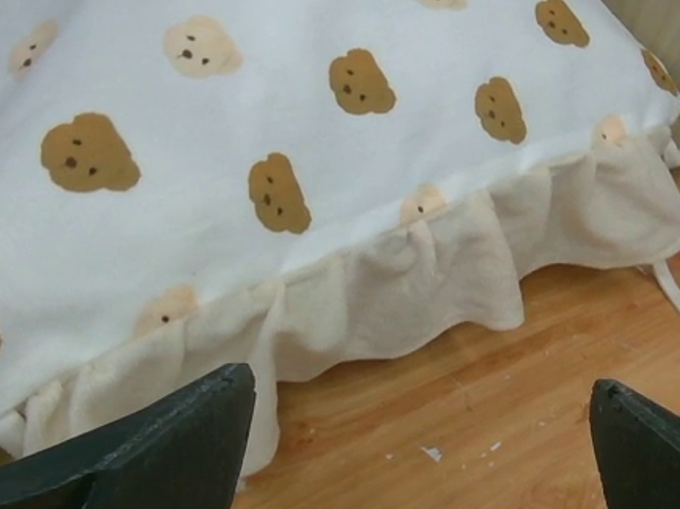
How far in front of the end effector tip, along its axis, is the cushion at column 177, row 121 in metres? Digits only. Answer: 0.153
What side-to-side motion aligns the claw with the cushion at column 177, row 121 in metres? Answer: left: 0.112
